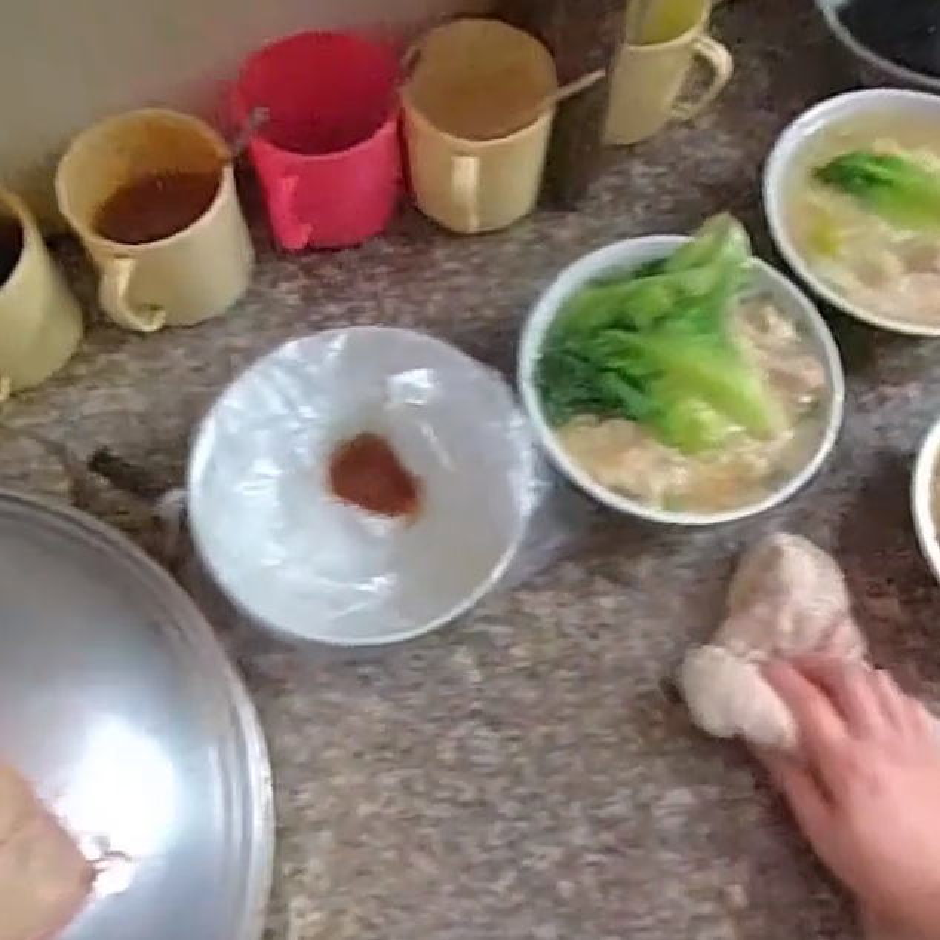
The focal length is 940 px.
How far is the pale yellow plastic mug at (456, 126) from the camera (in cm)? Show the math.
Edges: (478, 18), (478, 234)
True span ≈ 13.8 cm
Span in the image = 234 - 18 = 216 px
Depth = focal length × true span / span in the image = 940 × 13.8 / 216 = 60.1 cm
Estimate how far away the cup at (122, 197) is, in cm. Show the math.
Edges: (128, 110), (183, 325)
True span ≈ 13.8 cm
Span in the image = √((183 - 128)² + (325 - 110)²) = 222 px
Depth = focal length × true span / span in the image = 940 × 13.8 / 222 = 58.4 cm
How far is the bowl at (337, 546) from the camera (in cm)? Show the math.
Edges: (185, 481), (537, 481)
True span ≈ 20.1 cm
Span in the image = 537 - 185 = 352 px
Depth = focal length × true span / span in the image = 940 × 20.1 / 352 = 53.7 cm
